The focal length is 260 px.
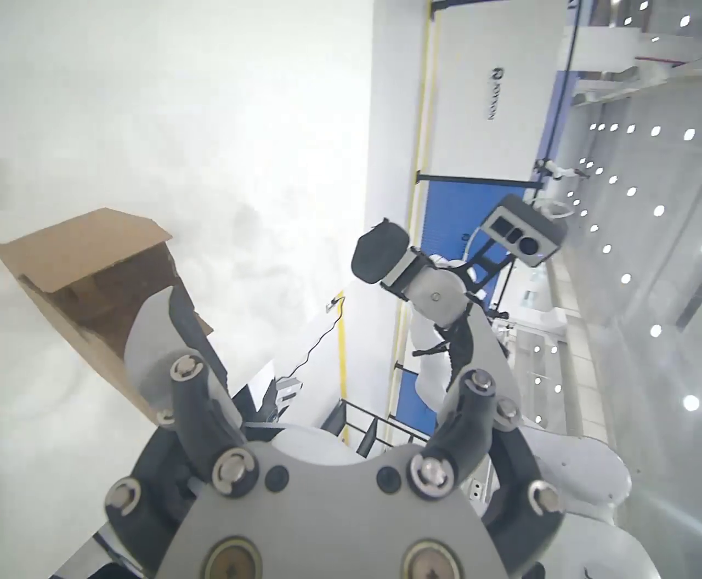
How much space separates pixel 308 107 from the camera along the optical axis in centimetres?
38.3

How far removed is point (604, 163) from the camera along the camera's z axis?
404.0cm

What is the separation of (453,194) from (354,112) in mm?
2697

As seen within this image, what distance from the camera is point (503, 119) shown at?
223.8cm

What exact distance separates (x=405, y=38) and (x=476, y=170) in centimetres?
130.7

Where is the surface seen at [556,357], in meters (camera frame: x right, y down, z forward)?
(3.728, 1.057, 4.253)

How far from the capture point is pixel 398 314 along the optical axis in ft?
12.10

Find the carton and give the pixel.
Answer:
(82, 274)

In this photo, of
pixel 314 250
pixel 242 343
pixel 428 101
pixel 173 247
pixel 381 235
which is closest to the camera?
pixel 381 235

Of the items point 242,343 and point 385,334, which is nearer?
point 242,343

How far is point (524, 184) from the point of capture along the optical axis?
2.38 meters

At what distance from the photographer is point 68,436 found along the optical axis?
22.5 centimetres

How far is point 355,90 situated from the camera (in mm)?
470

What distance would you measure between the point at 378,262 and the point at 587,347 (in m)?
5.76

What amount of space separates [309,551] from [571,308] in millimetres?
6089

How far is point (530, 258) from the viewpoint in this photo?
0.789 feet

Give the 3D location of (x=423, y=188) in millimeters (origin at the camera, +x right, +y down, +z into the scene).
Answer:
(991, -1186, 2918)

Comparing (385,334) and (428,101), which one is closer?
(428,101)
